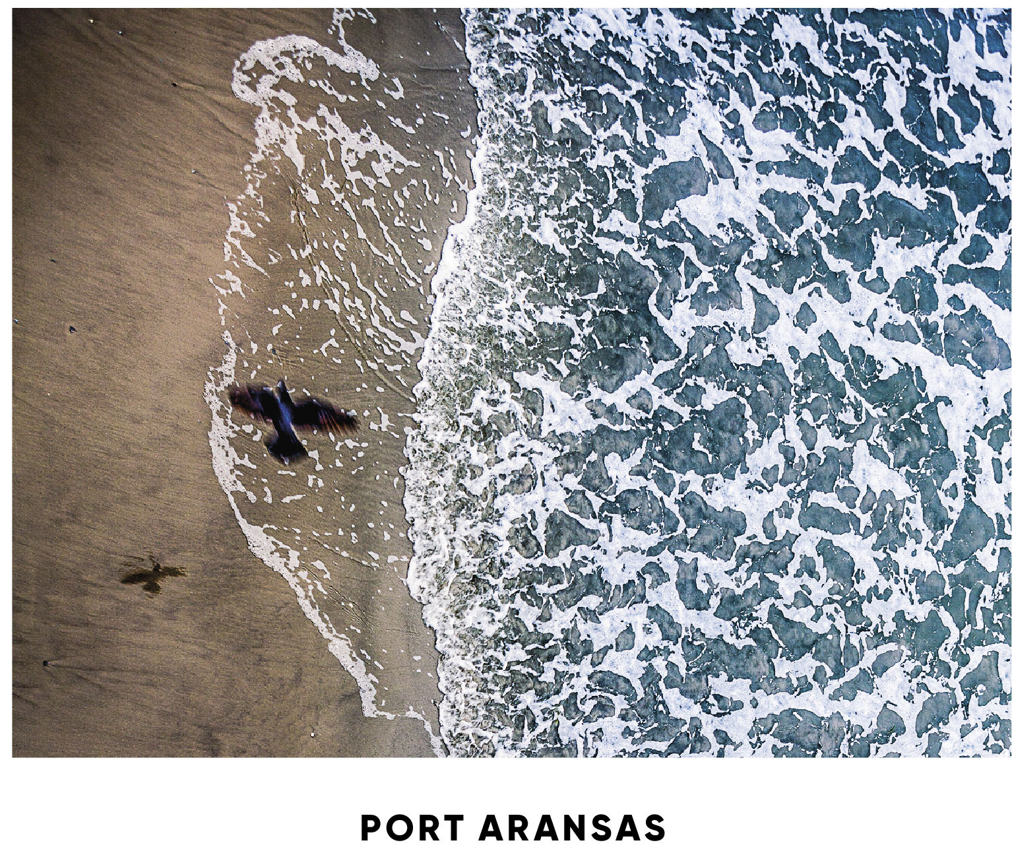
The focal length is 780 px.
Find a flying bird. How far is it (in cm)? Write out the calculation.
Location: (289, 416)
Edges: (229, 399), (349, 432)
Span in pixels = √((349 − 229)² + (432 − 399)²) = 124 px
Actual span ≈ 58.0 cm
Depth = focal length × actual span ÷ span in pixels = 780 × 58.0 ÷ 124 = 364.8 cm
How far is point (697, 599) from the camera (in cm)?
369.3
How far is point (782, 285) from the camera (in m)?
3.765
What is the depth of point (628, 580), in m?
3.683
